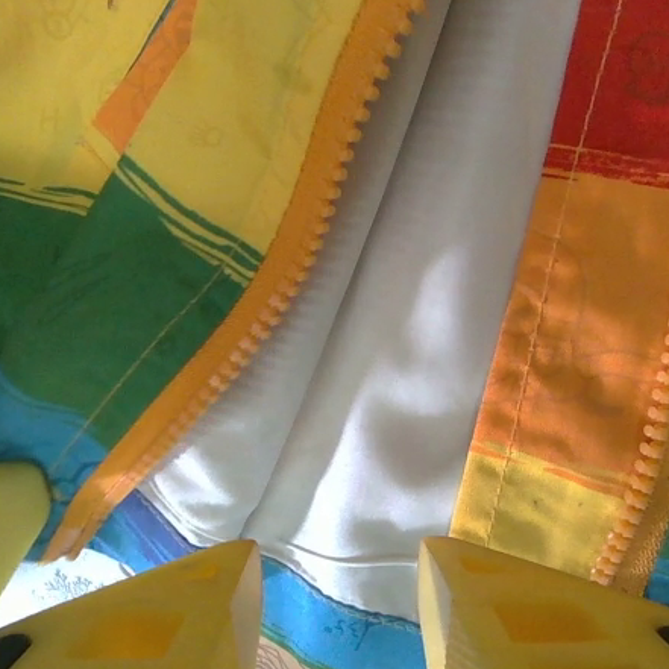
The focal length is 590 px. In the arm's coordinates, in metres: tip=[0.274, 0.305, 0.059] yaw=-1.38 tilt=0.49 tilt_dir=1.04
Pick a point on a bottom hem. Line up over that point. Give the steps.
Bottom hem: at (345, 624)
Spot straight below the gripper: (408, 481)
Gap right in the image ~ -0.017 m
Gap up in the image ~ -0.040 m
Image right, in the arm's axes = (cos(yaw), sin(yaw)) = (cos(-1.38), sin(-1.38)) = (0.190, -0.982)
Image up, in the arm's axes = (-sin(yaw), cos(yaw)) = (0.982, 0.190)
Move = gap right * image right + gap up * image up = -0.017 * (0.190, -0.982) + (-0.040) * (0.982, 0.190) = (-0.043, 0.009) m
New position = tip + move = (0.274, 0.305) + (-0.043, 0.009) = (0.231, 0.314) m
Length of the move = sqrt((-0.043)**2 + 0.009**2) = 0.044 m
Lined up before the move (within 0.02 m)? 0.044 >= 0.02, so no
